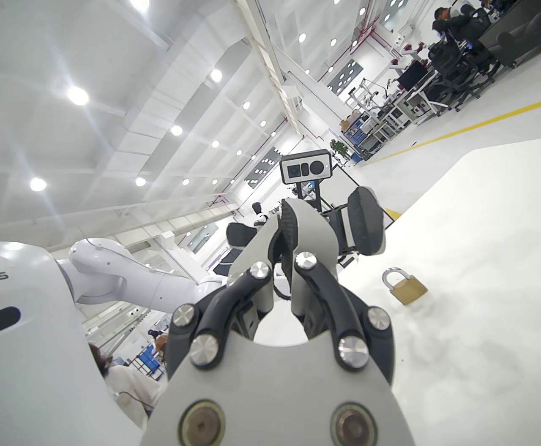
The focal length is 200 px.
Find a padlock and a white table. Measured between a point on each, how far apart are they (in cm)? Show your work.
Padlock: pixel (404, 286), depth: about 29.3 cm
White table: pixel (486, 237), depth: about 26.8 cm
Offset across the image: about 12.8 cm
Depth offset = 29.3 - 26.8 = 2.5 cm
Straight-line distance = sqrt(offset across the image^2 + depth offset^2) = sqrt(12.8^2 + 2.5^2) = 13.0 cm
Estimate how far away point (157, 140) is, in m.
3.896
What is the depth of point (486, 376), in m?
0.157
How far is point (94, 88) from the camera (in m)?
2.604
